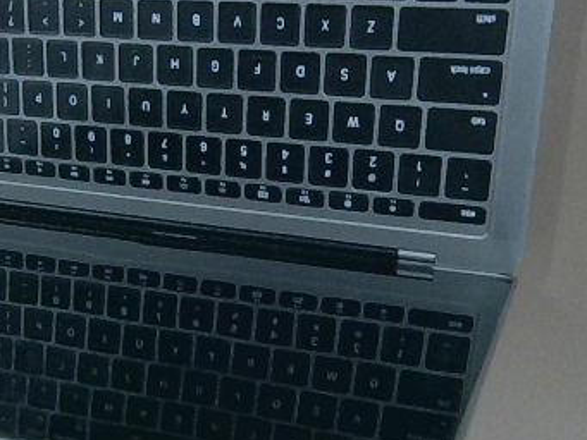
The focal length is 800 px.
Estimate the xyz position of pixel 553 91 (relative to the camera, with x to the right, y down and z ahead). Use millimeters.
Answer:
(98, -48, 304)

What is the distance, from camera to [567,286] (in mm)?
314

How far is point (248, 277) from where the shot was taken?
11.84 inches

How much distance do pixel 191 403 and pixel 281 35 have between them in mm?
194

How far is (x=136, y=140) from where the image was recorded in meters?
0.36

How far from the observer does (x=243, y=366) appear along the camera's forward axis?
20.0cm

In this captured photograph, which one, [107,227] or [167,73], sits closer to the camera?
[167,73]

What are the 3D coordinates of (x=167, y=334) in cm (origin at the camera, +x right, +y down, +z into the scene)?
(-3.5, 3.2, 22.2)

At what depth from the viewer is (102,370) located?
190 millimetres

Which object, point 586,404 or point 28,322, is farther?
point 586,404

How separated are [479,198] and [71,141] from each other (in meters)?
0.19

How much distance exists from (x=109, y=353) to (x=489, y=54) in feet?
0.60

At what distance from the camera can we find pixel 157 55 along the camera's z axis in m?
0.35

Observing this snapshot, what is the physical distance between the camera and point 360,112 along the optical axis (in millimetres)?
322

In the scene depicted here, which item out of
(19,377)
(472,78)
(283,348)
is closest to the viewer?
(19,377)

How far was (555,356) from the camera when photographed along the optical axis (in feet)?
1.05

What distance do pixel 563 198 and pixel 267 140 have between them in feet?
0.40

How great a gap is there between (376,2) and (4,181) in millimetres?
200

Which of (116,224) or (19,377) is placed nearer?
(19,377)

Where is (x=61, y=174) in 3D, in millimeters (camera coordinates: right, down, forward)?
(-109, -21, 376)

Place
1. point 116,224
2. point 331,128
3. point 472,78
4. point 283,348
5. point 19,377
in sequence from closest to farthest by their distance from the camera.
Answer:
point 19,377 → point 283,348 → point 472,78 → point 331,128 → point 116,224

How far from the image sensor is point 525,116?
301mm

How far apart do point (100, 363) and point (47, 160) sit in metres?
0.20
